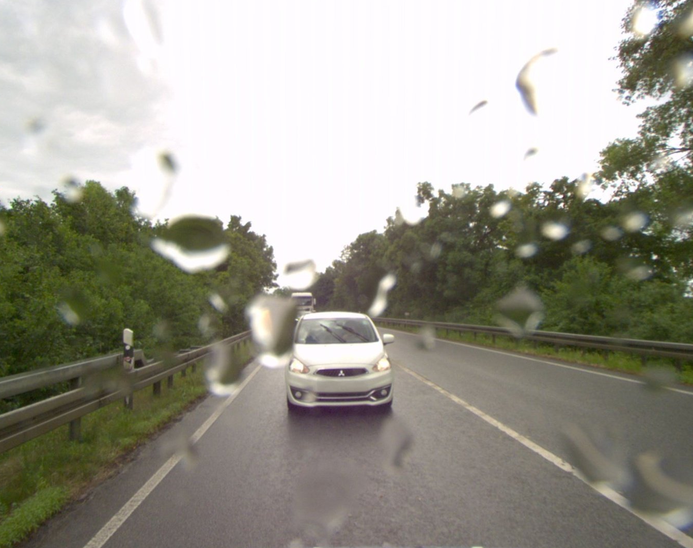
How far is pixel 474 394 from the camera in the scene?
8785 mm

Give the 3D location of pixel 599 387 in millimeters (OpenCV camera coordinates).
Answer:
(4899, 2236, 9335)

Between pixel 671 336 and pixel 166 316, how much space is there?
12893 mm

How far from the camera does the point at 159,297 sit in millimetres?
12475

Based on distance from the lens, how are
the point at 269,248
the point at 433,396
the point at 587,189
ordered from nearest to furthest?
the point at 433,396 < the point at 587,189 < the point at 269,248

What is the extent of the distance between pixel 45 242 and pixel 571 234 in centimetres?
2011

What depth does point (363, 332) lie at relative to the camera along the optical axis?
9.38m

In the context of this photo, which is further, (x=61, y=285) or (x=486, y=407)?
(x=61, y=285)

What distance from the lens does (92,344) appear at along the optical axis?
29.6 feet

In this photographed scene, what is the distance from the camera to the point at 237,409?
7.75 meters

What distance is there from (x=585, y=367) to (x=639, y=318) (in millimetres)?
3776

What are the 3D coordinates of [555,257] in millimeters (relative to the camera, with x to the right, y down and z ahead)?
(11037, -784, 26047)

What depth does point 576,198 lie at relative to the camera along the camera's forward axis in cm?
2493

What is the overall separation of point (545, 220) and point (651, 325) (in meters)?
11.4

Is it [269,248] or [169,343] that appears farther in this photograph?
[269,248]

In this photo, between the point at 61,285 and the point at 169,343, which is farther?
the point at 169,343

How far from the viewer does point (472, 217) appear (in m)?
36.4

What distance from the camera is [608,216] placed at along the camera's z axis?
2429 cm

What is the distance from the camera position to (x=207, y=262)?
39.4m

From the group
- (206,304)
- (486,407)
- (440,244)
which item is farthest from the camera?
(440,244)

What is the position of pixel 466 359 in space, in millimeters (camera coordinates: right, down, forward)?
(3578, 2637, 14410)

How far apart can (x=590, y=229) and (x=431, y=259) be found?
15.7 metres

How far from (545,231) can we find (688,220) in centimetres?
1035
